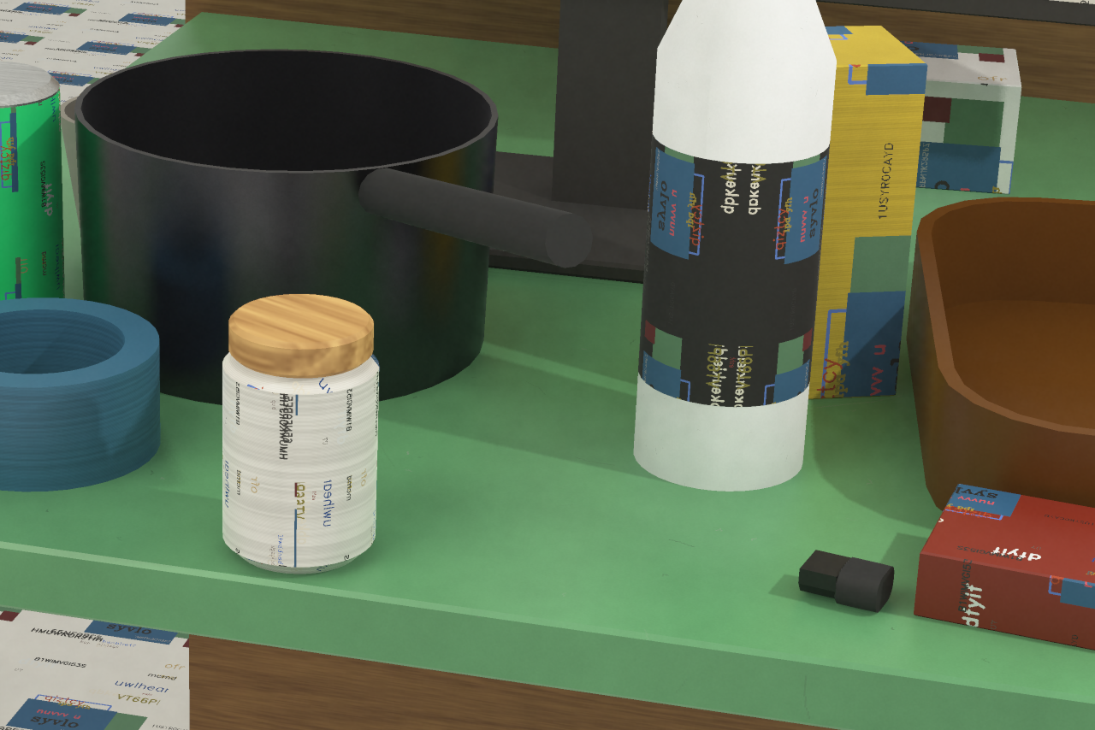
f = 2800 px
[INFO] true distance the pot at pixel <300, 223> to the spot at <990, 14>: 414 millimeters
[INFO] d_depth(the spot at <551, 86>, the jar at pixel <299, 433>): 686 millimeters
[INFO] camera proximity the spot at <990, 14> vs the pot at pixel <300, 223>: the pot at pixel <300, 223>
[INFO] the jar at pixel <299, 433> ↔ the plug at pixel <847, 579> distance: 225 millimeters
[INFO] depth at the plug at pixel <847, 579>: 1116 millimeters
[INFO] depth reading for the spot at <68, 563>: 1140 millimeters
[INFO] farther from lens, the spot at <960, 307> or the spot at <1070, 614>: the spot at <960, 307>
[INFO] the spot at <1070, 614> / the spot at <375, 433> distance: 284 millimeters
